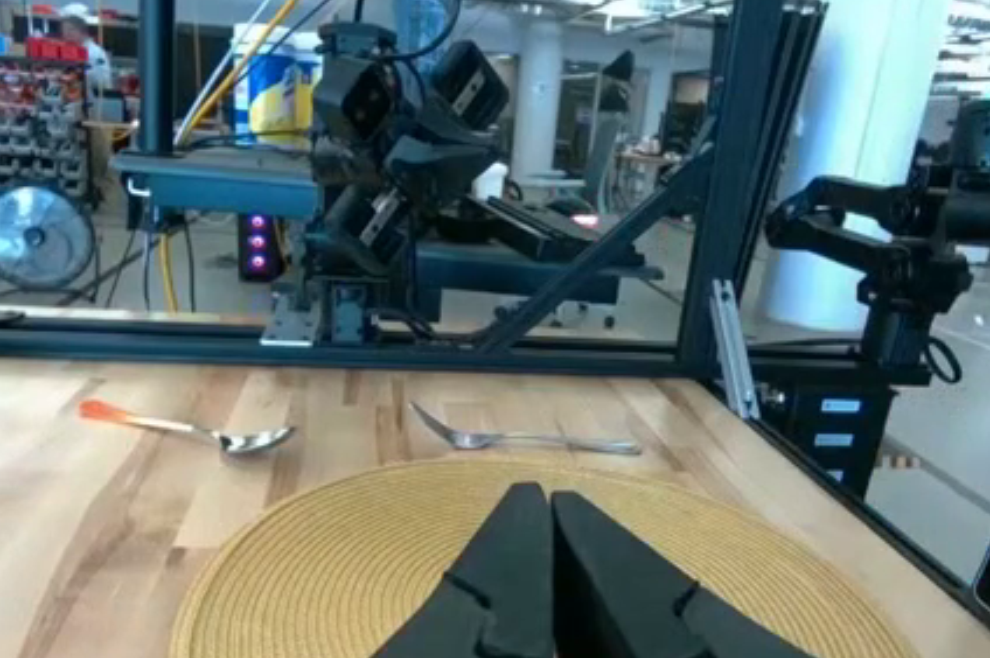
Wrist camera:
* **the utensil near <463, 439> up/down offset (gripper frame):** down: 5.0 inches
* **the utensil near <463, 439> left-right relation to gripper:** left
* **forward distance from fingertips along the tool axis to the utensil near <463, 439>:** 12.4 inches
